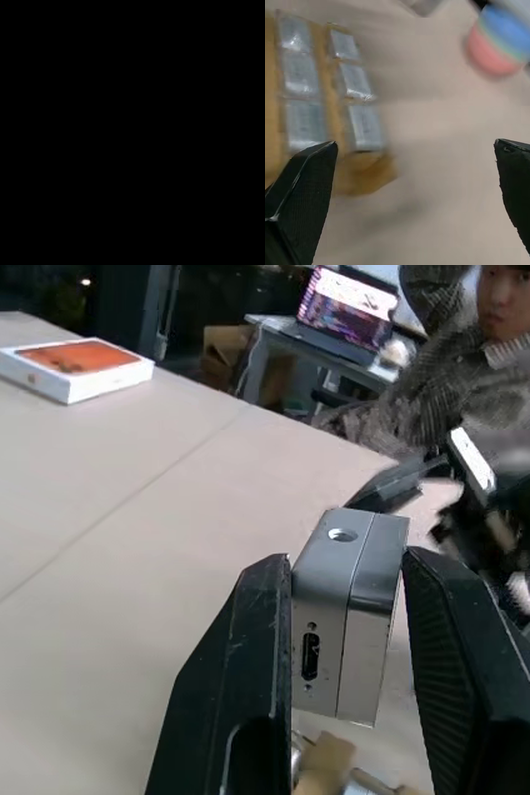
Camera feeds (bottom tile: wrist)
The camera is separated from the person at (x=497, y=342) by 90 cm.
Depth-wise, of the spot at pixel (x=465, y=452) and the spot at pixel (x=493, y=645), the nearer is the spot at pixel (x=493, y=645).
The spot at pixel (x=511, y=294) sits 85 cm from the camera.
